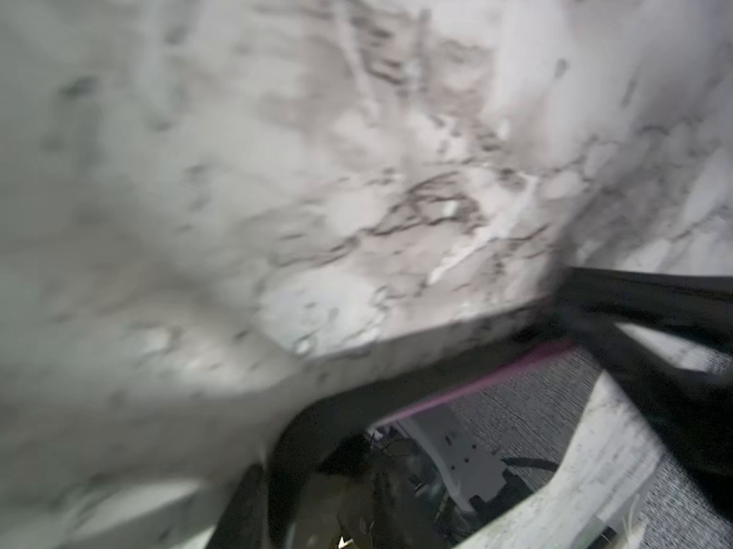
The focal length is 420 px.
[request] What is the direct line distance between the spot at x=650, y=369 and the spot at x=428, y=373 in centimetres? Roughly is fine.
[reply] Estimated: 8 centimeters.
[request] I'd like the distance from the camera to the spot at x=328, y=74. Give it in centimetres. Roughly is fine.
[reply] 7 centimeters, roughly.
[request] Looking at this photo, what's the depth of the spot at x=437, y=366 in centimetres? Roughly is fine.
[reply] It's roughly 13 centimeters from the lens.
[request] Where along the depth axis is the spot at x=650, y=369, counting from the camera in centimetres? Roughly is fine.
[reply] Somewhere near 15 centimeters.
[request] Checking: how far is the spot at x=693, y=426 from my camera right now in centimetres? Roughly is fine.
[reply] Its depth is about 15 centimeters.
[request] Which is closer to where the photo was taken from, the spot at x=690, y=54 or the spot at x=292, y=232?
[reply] The spot at x=292, y=232 is nearer.
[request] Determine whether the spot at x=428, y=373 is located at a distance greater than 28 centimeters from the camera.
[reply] No.
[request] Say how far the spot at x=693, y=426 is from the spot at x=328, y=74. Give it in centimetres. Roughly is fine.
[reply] The distance is about 15 centimeters.
